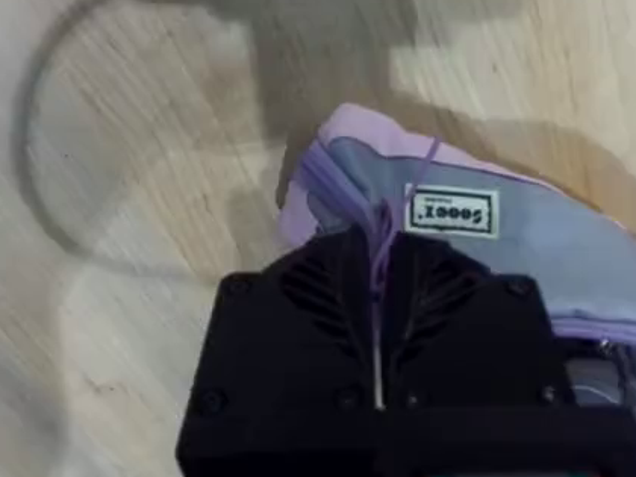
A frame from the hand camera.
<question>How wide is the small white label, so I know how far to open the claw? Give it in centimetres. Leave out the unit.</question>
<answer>1.9</answer>
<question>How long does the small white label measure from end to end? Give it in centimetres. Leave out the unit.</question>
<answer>3.6</answer>
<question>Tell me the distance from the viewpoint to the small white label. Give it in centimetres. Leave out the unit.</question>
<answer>21.1</answer>
